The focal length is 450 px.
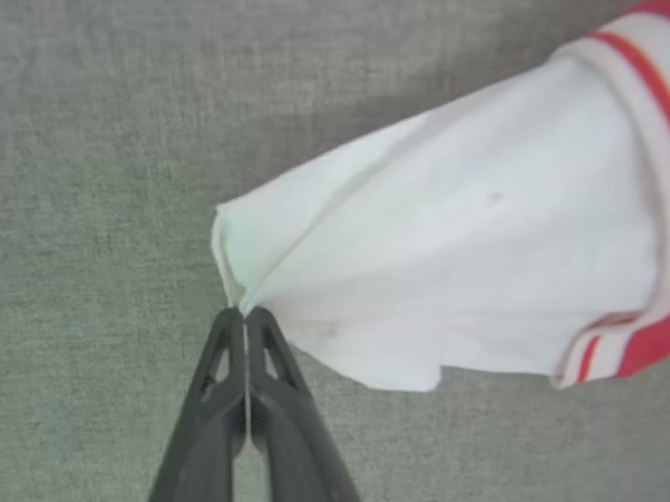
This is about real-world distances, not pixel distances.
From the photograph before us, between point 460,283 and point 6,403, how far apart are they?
5.13 inches

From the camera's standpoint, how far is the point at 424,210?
0.112 metres

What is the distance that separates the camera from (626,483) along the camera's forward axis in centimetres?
19.0

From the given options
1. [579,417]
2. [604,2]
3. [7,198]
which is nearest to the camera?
[7,198]

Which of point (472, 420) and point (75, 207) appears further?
point (472, 420)

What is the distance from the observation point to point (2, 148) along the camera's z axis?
102 mm

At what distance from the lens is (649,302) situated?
133mm

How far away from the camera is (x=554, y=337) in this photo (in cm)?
14.0

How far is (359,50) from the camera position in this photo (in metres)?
0.122

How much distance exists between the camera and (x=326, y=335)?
0.123 metres

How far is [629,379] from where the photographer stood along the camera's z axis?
0.173m

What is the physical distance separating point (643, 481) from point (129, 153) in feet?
0.727

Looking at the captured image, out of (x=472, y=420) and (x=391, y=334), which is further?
(x=472, y=420)

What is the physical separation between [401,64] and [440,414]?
10.9cm

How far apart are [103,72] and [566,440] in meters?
0.191

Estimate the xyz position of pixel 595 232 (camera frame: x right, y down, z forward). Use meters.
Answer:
(0.062, -0.005, 0.122)

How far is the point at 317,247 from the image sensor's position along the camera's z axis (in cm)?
11.1

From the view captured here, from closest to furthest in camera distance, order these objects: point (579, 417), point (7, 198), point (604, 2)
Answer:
point (7, 198)
point (604, 2)
point (579, 417)

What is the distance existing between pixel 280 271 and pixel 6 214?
7.4 cm

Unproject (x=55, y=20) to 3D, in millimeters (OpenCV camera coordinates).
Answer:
(-69, -58, 101)

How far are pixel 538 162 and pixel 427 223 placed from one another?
0.091 ft

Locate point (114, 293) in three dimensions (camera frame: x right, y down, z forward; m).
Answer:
(-0.060, 0.012, 0.116)

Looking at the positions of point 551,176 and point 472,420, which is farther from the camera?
point 472,420
